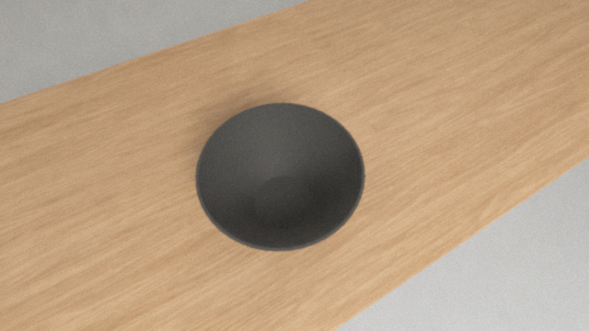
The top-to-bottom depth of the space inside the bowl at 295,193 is 9.6 centimeters.
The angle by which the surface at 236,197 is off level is 59°.
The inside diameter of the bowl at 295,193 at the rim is 17.5 centimeters.
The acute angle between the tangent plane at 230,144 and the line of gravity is 23°.
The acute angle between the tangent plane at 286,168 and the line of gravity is 33°.
